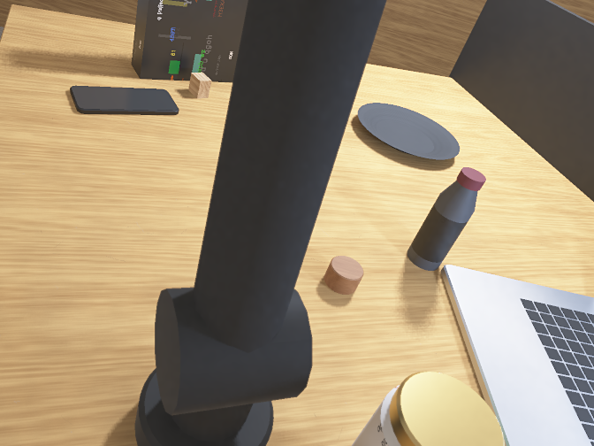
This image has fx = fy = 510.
camera range to point x=64, y=56: 84.2 cm.
Euclidean distance the phone at x=123, y=101 to the bottle at x=445, y=220: 49.7 cm.
closer: the phone at x=123, y=101 or the cylinder at x=343, y=274: The cylinder.
the block at x=200, y=85 distance to camera: 84.7 cm.
camera-to-bottle at x=445, y=220 distance: 62.7 cm.
